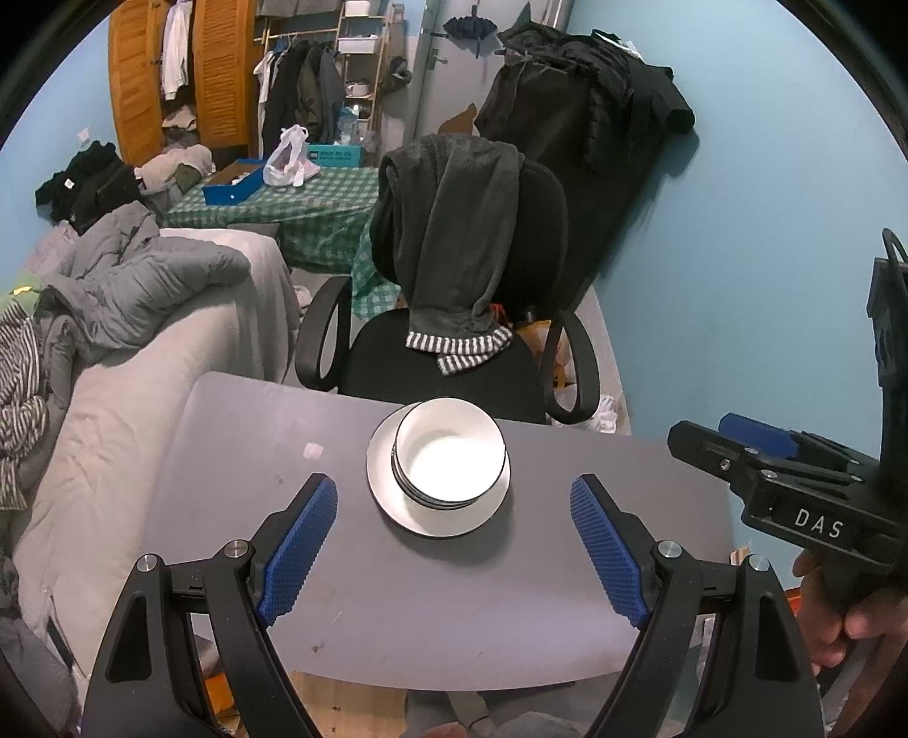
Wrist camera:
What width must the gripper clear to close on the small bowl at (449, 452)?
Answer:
10.8 centimeters
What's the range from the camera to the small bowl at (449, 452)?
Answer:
33.7 centimeters
